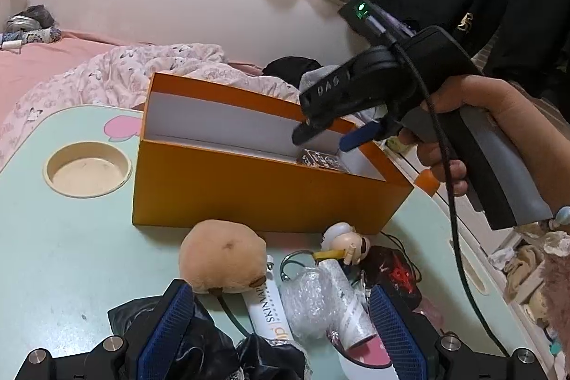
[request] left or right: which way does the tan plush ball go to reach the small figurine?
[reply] Right.
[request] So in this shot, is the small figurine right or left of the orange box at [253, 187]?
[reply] Right.
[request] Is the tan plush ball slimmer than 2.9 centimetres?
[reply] No.
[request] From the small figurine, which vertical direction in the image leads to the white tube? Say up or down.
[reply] Down.
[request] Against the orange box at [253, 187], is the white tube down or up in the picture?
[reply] Down.
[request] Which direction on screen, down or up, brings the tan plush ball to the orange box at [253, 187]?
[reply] Up.
